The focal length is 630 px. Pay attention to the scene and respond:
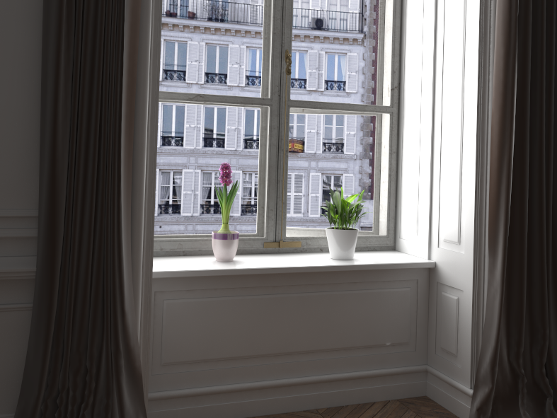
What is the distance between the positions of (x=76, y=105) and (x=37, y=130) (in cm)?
18

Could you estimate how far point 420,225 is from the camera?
334cm

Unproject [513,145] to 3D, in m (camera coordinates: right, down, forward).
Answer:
(1.05, -0.29, 2.78)

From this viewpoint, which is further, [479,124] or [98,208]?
[479,124]

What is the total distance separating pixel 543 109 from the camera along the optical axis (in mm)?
2814

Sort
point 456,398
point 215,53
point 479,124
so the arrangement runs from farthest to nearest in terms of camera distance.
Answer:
1. point 215,53
2. point 456,398
3. point 479,124

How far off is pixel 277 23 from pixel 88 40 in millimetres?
1264

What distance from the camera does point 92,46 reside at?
7.29ft

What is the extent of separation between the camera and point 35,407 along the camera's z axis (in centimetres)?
221

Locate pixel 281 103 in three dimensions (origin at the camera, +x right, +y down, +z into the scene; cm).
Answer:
(1, -55, 325)

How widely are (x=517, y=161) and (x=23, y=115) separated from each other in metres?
2.09

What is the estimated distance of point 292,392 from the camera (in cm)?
306

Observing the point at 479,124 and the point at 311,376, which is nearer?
the point at 479,124

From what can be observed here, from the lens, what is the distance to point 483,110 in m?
2.88

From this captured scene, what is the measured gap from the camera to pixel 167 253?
314 cm

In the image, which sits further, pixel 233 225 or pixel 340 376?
pixel 233 225

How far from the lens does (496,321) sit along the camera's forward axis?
9.25ft

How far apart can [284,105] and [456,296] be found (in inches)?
50.6

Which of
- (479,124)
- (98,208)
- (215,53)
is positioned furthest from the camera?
(215,53)

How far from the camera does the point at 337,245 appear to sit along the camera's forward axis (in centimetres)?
318

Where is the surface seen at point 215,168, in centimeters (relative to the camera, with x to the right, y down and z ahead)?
(-62, -40, 612)

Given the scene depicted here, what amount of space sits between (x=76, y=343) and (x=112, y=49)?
1.05 m

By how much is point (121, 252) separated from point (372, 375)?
59.7 inches
